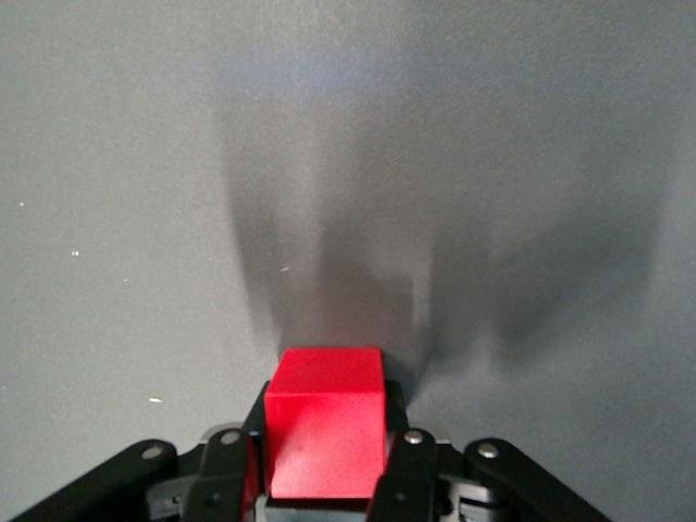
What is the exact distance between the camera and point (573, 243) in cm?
13.3

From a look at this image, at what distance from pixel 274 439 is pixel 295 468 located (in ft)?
0.036

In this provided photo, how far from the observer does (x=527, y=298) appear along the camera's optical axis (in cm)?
14.1

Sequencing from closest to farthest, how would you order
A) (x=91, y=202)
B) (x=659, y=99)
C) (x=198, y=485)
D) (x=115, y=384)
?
(x=198, y=485) < (x=659, y=99) < (x=91, y=202) < (x=115, y=384)

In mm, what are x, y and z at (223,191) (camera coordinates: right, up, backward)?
(-43, 24, -142)

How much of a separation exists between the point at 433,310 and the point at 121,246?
115 millimetres

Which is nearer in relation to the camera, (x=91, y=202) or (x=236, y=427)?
(x=236, y=427)

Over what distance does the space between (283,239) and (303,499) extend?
0.083m

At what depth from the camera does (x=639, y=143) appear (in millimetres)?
122

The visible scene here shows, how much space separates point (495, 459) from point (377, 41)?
11.8cm

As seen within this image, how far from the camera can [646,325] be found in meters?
0.139

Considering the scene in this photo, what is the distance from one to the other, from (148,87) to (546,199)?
0.131 metres

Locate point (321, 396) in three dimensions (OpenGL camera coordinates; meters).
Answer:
(-0.009, -0.040, -0.126)

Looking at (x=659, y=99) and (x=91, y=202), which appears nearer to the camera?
(x=659, y=99)

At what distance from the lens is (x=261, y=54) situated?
0.127m

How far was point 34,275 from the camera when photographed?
6.35 inches

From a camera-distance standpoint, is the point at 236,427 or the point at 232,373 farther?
the point at 232,373

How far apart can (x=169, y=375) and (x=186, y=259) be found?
5.2 centimetres

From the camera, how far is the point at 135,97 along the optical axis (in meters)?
0.135

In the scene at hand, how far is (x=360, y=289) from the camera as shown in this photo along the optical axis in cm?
14.7

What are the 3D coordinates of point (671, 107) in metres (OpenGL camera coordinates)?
(0.091, 0.044, -0.118)

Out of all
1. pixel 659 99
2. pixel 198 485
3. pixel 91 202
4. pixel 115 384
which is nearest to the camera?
pixel 198 485

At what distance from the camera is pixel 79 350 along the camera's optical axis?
17.0 cm
